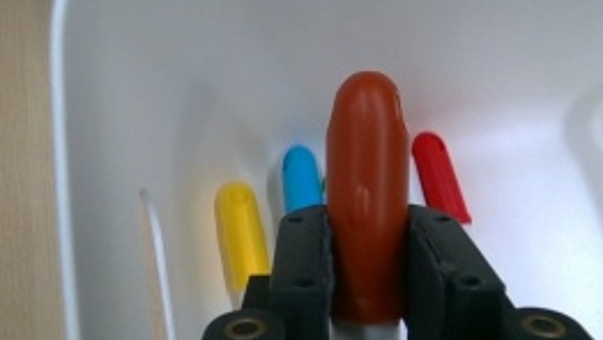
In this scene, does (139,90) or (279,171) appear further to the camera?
(279,171)

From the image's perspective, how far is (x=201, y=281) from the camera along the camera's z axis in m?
0.205

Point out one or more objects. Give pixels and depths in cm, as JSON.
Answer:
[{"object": "red-capped marker", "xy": [367, 194], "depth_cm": 9.4}]

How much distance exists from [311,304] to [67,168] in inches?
1.76

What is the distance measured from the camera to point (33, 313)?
21.2cm

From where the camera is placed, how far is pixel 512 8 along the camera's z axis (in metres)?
0.166

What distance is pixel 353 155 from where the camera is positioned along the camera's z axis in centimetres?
9.6

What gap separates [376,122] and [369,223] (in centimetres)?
1.9

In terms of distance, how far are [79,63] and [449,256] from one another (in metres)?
0.073

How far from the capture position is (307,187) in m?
0.216

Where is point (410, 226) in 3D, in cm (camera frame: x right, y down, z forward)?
(2.1, 1.1, 9.4)

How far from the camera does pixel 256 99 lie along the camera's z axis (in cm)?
18.7

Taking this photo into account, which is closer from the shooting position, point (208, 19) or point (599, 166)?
point (208, 19)

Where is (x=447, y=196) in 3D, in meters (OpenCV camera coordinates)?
(0.065, 0.012, 0.219)

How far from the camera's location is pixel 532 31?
0.596 feet

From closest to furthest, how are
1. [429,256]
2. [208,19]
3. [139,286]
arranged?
[429,256] < [139,286] < [208,19]

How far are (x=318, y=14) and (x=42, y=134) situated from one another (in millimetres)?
155

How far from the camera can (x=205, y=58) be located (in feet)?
0.490
